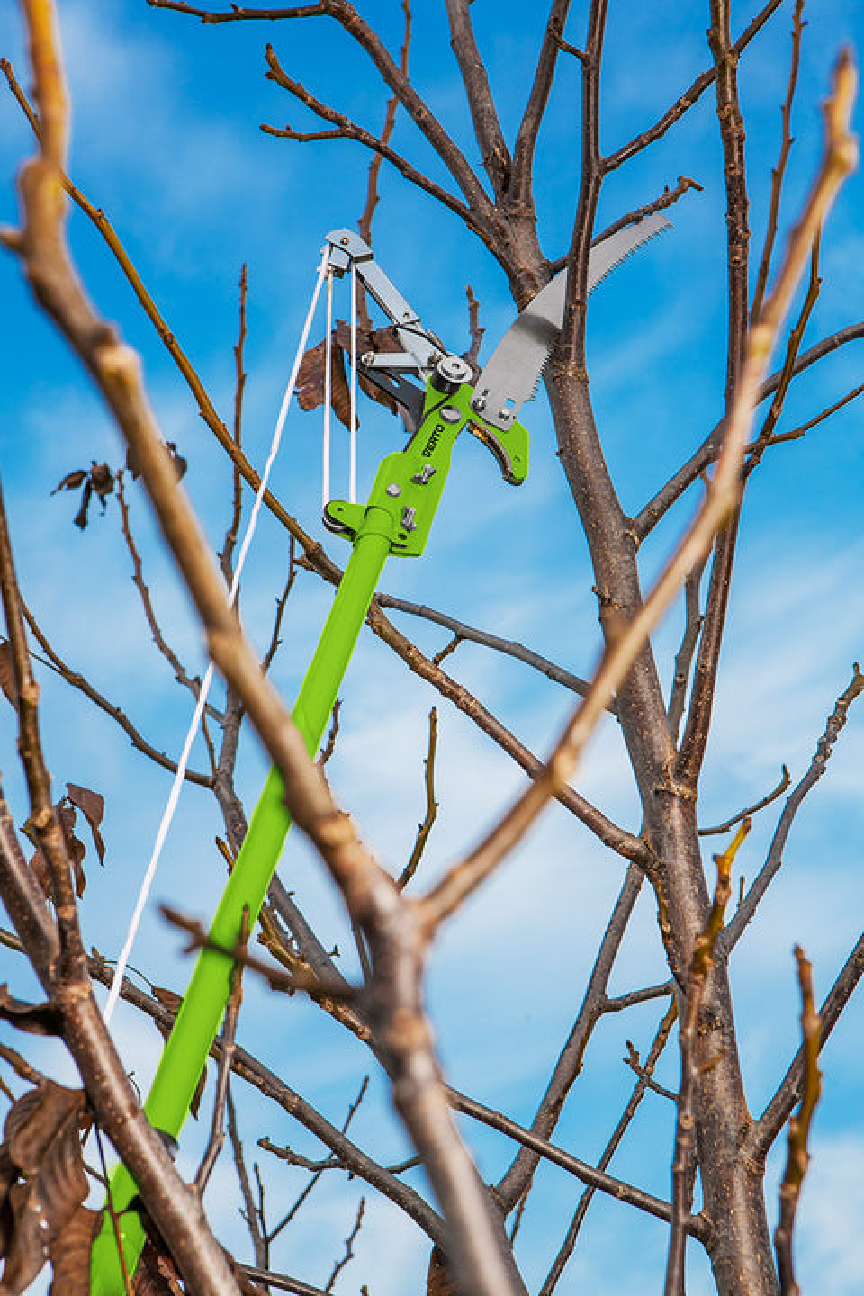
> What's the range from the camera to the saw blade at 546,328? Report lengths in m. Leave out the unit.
1.48
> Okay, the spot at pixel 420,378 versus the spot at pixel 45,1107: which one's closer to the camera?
spot at pixel 45,1107
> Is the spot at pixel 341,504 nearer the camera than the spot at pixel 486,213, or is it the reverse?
spot at pixel 341,504
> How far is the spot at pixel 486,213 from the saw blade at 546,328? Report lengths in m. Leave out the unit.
0.22
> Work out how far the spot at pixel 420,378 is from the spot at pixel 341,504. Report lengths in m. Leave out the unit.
0.19
